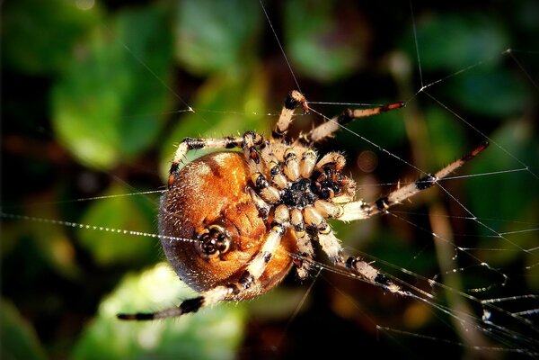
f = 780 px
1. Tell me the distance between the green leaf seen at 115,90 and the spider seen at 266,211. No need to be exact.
4 cm
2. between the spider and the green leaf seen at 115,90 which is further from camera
the green leaf
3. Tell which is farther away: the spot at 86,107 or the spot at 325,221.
the spot at 86,107
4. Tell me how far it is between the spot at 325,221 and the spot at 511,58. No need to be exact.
5 cm
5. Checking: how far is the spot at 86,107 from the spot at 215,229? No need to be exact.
5 cm
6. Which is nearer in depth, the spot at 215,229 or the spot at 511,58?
the spot at 215,229
